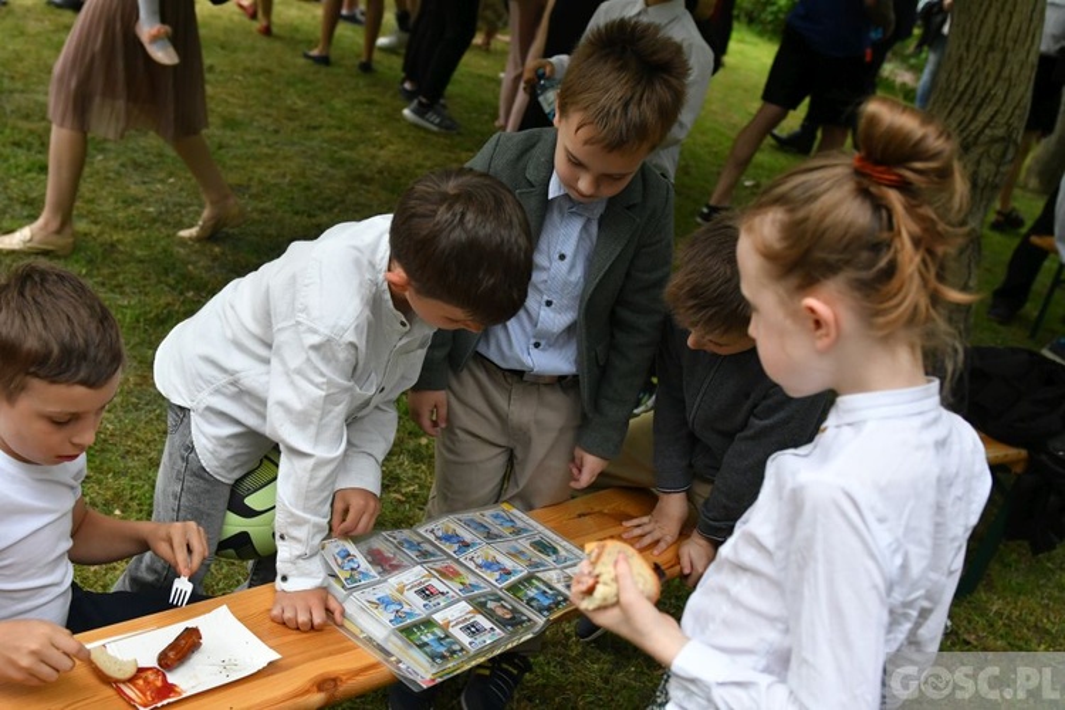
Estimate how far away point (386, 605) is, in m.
2.068
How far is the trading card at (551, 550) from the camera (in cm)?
244.1
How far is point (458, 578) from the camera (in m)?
2.234
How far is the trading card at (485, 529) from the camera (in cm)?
246.3
